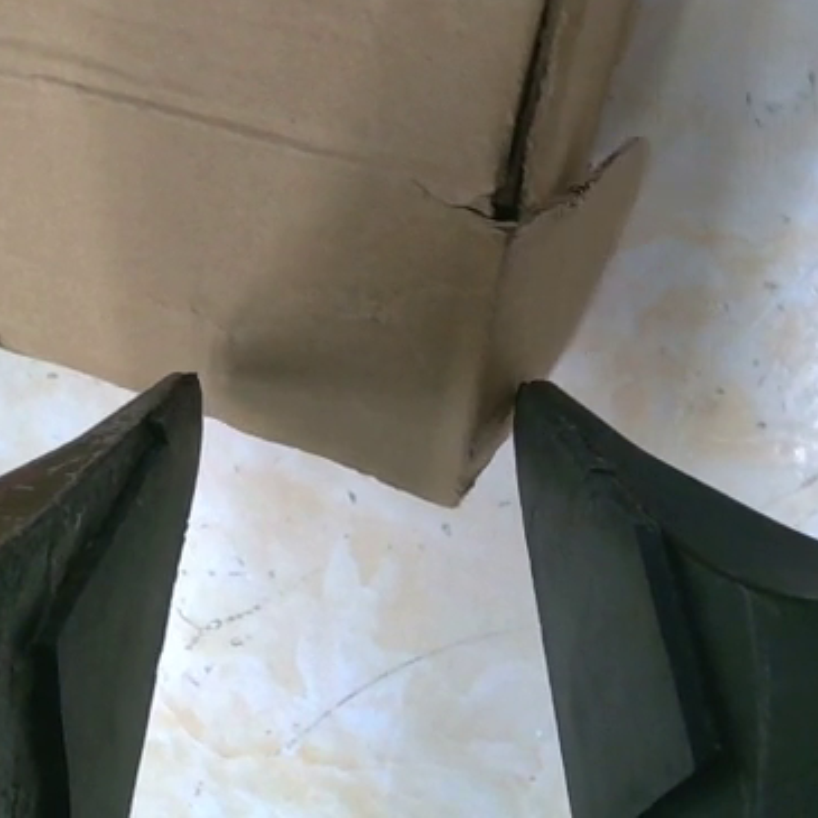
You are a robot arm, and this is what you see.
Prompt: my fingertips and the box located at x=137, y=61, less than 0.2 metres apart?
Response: yes

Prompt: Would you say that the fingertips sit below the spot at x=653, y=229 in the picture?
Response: yes

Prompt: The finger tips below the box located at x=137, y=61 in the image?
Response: yes

